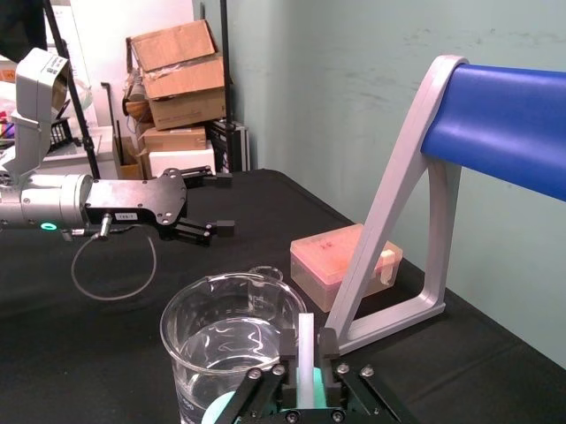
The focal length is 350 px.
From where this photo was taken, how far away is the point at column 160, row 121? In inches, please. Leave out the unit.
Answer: 69.1
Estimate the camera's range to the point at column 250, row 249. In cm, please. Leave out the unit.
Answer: 52.8
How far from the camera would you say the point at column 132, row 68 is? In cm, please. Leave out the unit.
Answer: 175.1
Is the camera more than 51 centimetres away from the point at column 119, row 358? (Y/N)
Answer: N.
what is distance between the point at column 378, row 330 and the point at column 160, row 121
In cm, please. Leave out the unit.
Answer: 168.6
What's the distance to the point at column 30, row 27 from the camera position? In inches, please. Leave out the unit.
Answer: 38.6
